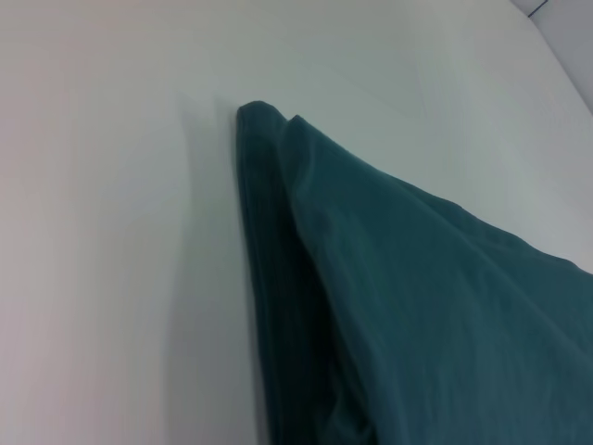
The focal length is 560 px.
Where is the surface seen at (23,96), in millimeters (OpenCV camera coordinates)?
(-102, -50, 217)

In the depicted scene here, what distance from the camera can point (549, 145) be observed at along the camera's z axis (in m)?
0.689

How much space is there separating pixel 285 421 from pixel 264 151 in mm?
137

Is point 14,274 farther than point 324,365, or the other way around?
point 324,365

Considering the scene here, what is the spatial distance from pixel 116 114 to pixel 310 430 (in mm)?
153

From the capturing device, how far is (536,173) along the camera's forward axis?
58.8cm

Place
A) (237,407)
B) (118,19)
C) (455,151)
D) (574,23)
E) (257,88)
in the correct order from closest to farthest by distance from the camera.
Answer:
(237,407) → (118,19) → (257,88) → (455,151) → (574,23)

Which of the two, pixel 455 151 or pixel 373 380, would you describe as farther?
pixel 455 151

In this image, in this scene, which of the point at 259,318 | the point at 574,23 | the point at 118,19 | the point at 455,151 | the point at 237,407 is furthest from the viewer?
the point at 574,23

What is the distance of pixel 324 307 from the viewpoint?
258 millimetres

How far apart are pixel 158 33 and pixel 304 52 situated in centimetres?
12.7

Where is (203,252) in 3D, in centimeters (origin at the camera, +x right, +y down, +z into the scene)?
(-3.6, 1.1, 23.2)

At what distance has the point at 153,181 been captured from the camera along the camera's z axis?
236mm

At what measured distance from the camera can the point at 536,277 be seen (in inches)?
16.88

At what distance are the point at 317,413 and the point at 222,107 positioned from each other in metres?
0.162

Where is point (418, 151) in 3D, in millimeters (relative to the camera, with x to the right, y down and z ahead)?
(96, -56, 425)

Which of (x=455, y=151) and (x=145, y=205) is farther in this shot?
(x=455, y=151)

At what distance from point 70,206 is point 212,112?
106mm

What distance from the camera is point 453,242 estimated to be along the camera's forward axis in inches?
13.82

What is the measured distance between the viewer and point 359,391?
9.19 inches

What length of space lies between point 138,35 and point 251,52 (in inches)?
3.25

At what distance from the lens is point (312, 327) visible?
0.247 metres

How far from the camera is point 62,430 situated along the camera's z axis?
16.1cm
